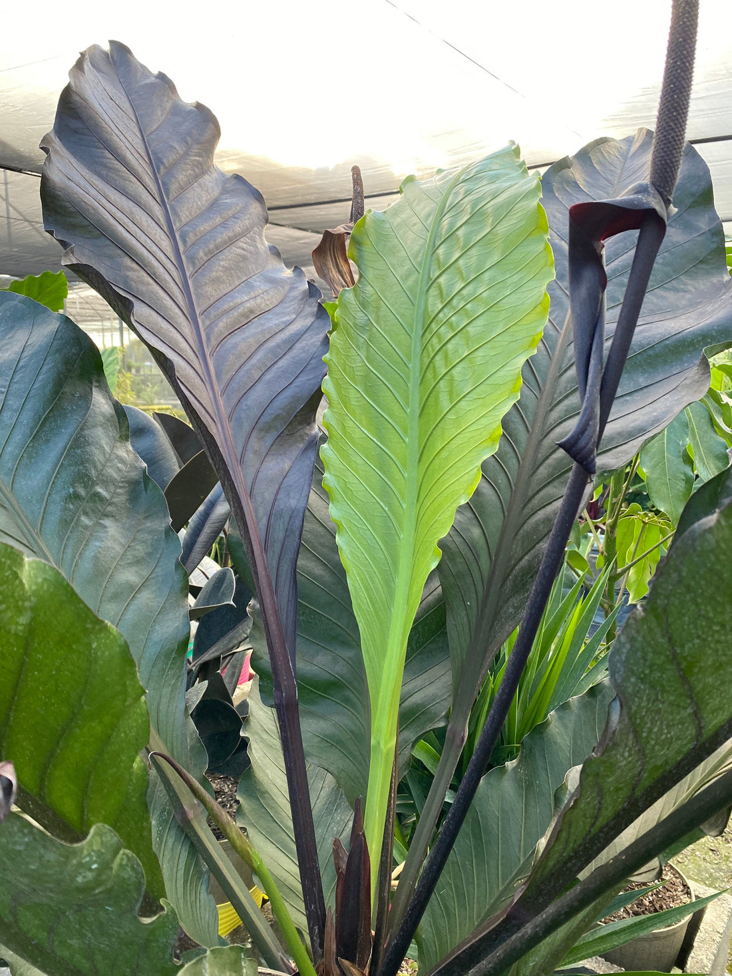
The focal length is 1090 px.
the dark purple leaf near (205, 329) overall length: 82.0 centimetres
